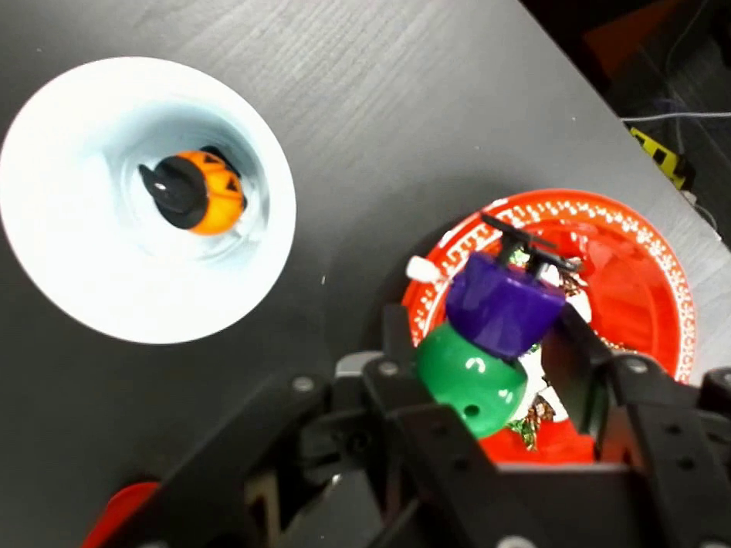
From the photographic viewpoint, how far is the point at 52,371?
31.3cm

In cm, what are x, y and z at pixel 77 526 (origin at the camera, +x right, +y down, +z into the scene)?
(-16.7, 14.6, 32.9)

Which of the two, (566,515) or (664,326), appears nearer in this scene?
(566,515)

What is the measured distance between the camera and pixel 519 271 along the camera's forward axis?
0.152m

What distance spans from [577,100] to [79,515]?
379mm

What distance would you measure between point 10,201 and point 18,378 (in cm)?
15.9

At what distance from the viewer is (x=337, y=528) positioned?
0.356m

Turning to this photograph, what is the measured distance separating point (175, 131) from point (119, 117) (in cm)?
4.0

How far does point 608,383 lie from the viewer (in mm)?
122

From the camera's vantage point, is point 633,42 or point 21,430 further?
point 633,42

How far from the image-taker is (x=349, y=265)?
33.0 centimetres

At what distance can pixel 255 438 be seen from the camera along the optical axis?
0.330 ft

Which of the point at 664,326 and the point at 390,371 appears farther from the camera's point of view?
the point at 664,326

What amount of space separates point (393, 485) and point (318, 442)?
1.8 cm

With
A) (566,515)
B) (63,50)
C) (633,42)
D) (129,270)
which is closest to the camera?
(566,515)

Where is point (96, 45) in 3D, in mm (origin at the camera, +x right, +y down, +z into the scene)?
(-137, -116, 290)

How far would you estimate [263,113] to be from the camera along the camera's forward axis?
309mm

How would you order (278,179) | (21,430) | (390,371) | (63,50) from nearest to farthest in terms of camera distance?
(390,371)
(278,179)
(63,50)
(21,430)

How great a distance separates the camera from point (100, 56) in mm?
292

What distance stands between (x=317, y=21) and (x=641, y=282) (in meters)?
0.229

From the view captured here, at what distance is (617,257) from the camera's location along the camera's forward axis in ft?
1.047

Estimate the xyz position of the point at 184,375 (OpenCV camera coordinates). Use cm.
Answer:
(-10.3, 5.8, 32.5)

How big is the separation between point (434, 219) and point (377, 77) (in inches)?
3.40
